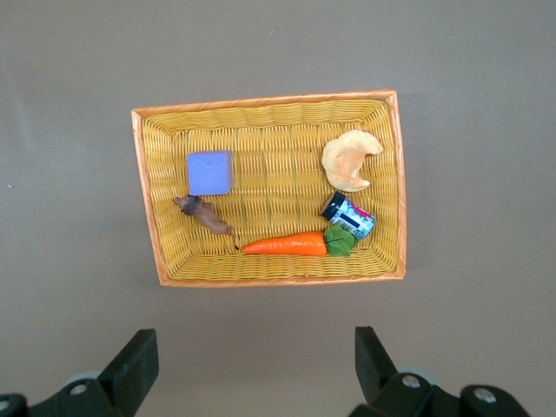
**how far is the yellow tray @ (x=261, y=100) in front of gripper along the direction its pointing
In cm, please. Reply in plain English.**
34 centimetres ahead.

